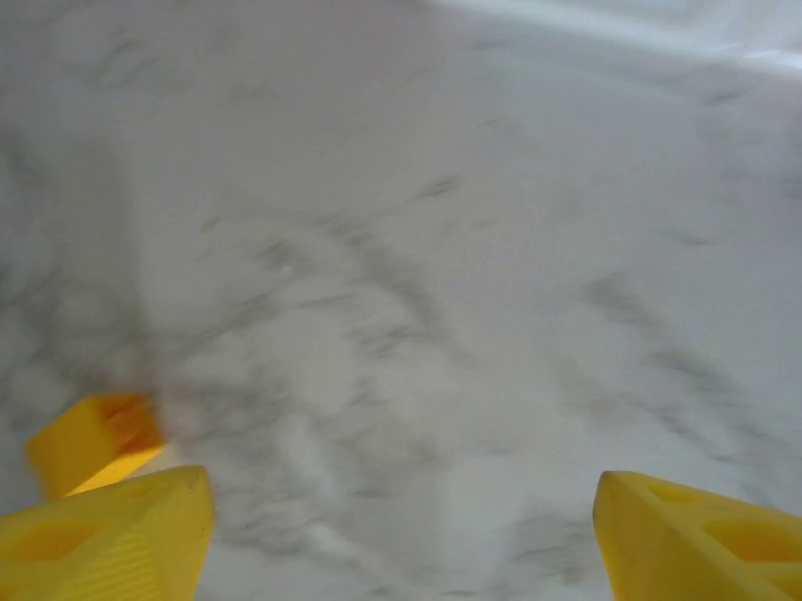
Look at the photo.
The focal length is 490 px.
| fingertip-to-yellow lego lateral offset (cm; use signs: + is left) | +13.4 |
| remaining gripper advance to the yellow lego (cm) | 9.5 |
